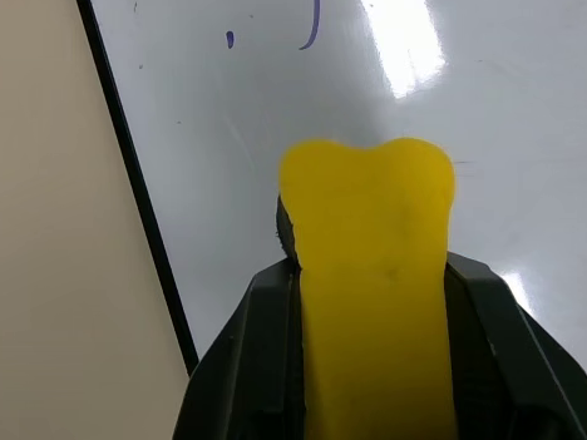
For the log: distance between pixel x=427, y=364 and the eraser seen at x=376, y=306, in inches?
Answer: 0.5 in
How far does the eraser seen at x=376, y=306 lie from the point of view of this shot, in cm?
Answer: 7.9 cm
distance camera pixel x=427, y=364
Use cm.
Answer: 7.6 cm
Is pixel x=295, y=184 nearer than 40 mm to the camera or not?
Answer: no
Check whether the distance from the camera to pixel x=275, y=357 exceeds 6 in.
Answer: no
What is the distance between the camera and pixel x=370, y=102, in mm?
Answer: 158 mm
